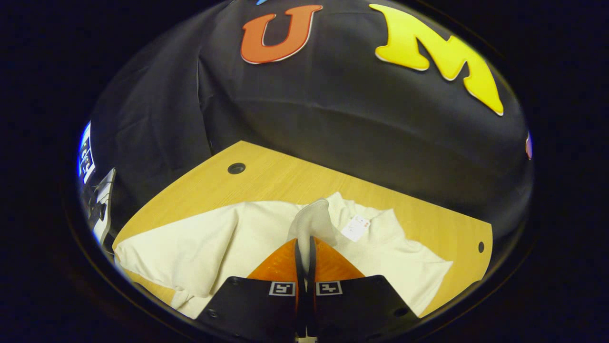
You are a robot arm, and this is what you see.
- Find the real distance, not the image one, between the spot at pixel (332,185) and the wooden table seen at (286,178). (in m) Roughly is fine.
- ~0.13 meters
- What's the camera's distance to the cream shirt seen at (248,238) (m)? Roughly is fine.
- ~0.25 meters
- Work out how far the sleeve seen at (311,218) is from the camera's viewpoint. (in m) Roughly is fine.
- ~0.16 meters
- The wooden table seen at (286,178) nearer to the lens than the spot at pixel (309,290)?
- No
